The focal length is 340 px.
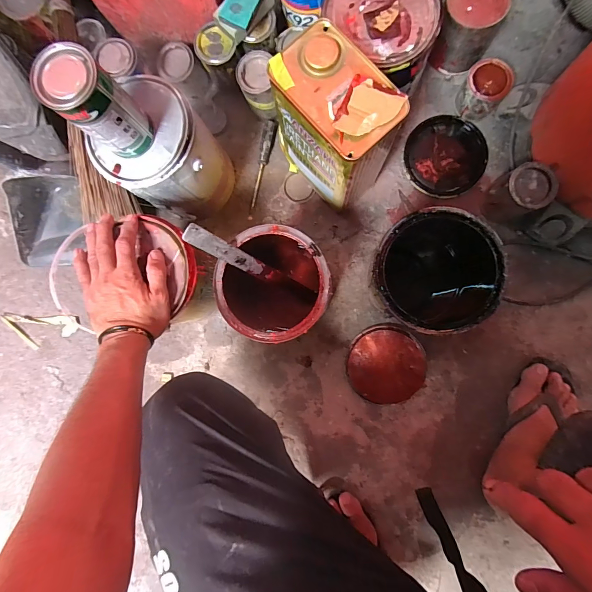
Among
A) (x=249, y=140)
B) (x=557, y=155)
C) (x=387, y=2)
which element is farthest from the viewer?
(x=249, y=140)

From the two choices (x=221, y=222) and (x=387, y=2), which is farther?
(x=221, y=222)

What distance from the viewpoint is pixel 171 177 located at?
19.10 inches

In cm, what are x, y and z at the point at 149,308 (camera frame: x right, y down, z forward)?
(-18.8, 1.6, 43.8)

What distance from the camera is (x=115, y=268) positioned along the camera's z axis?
43.9cm

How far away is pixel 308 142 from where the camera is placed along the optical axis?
0.460 meters

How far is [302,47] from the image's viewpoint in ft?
1.325

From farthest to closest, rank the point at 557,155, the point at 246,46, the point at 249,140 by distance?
the point at 249,140 > the point at 246,46 > the point at 557,155

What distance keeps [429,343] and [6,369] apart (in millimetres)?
854

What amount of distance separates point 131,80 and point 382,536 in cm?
84.5

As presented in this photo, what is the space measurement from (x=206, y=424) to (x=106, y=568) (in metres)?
0.184

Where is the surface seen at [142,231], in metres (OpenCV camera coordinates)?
(-0.216, -0.092, 0.475)

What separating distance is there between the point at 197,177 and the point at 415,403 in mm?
547

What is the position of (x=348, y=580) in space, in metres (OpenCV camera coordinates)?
(0.054, 0.293, 0.362)

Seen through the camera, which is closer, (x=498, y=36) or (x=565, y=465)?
(x=565, y=465)

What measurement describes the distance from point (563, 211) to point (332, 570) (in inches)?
24.83

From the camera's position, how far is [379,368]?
62.1 cm

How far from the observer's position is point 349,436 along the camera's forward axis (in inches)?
25.43

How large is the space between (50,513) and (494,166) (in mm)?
754

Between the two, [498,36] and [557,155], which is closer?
[557,155]

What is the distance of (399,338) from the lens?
0.615 metres

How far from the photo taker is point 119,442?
0.280m

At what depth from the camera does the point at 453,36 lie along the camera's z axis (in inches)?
21.47
